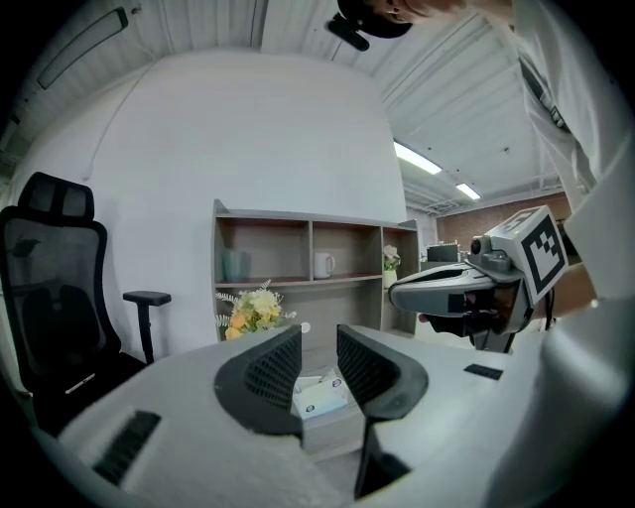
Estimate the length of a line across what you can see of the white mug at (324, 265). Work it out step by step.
Actual size ≈ 9.3 cm
Endpoints: (324, 252), (324, 278)
Apparent size = 278 − 252 = 26 px
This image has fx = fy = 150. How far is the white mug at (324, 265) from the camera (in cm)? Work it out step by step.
Distance = focal length × actual size / apparent size = 150 × 9.3 / 26 = 53.7 cm
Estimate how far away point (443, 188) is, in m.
3.03
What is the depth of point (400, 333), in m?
0.69
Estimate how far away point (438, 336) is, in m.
0.59
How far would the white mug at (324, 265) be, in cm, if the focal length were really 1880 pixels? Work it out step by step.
Distance = focal length × actual size / apparent size = 1880 × 9.3 / 26 = 672.5 cm
